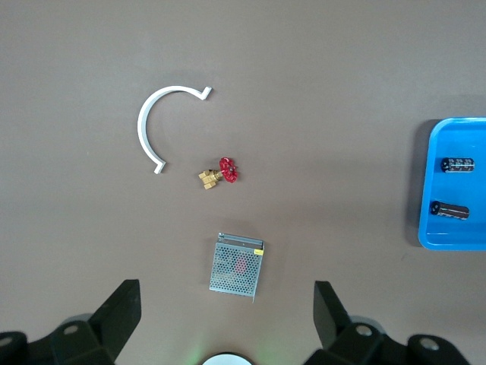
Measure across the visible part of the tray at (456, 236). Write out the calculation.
True span ≈ 26.6 cm
Edges: (451, 118), (451, 250)
Span in pixels = 250 − 118 = 132 px
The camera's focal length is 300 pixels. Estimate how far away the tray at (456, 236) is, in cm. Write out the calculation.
Depth = focal length × true span / span in pixels = 300 × 26.6 / 132 = 60.5 cm
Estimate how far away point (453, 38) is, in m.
0.540
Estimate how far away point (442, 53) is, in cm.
54.6
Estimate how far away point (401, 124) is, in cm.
57.5
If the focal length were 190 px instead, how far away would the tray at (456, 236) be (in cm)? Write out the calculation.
Depth = focal length × true span / span in pixels = 190 × 26.6 / 132 = 38.3 cm
